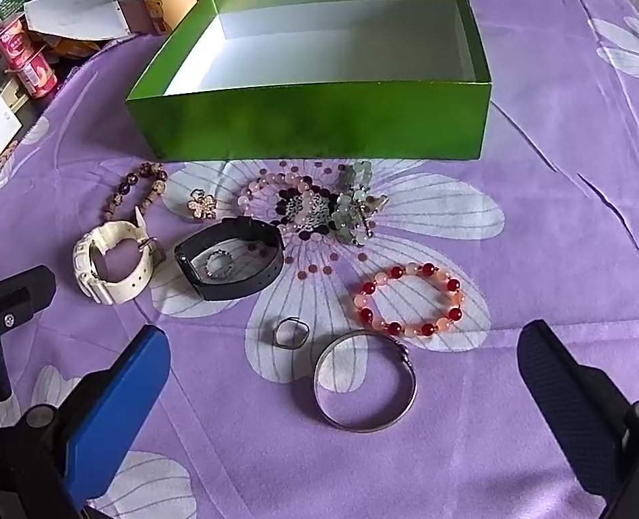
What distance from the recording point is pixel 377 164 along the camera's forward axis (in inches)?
12.08

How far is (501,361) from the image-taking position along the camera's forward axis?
219 millimetres

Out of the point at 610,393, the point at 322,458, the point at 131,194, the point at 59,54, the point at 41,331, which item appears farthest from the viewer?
the point at 59,54

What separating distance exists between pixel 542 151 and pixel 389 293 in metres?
0.172

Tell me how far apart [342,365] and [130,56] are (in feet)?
1.598

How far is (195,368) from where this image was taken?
0.248 m

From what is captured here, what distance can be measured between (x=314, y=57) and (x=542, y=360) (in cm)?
38.1

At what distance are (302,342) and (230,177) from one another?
15.1 centimetres

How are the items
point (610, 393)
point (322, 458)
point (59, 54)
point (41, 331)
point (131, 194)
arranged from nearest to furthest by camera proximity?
point (610, 393), point (322, 458), point (41, 331), point (131, 194), point (59, 54)

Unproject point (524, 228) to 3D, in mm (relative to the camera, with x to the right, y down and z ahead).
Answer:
(139, -18, 258)

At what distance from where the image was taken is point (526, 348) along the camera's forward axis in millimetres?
102

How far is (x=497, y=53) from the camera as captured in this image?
14.06 inches

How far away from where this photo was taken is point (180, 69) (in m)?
0.357

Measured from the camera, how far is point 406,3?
0.367 meters

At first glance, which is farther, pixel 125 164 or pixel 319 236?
pixel 125 164

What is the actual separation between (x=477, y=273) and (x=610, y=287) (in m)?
0.094

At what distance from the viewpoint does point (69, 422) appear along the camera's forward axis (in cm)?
7.1

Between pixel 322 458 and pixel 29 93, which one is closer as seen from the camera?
pixel 322 458

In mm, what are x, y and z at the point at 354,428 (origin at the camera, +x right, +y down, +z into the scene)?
(18, 93, 214)

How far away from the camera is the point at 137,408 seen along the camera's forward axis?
0.095m

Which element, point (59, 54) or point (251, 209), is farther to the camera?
point (59, 54)

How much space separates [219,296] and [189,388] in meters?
0.062

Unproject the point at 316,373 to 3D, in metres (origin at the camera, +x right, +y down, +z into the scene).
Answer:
(-0.002, 0.066, 0.234)
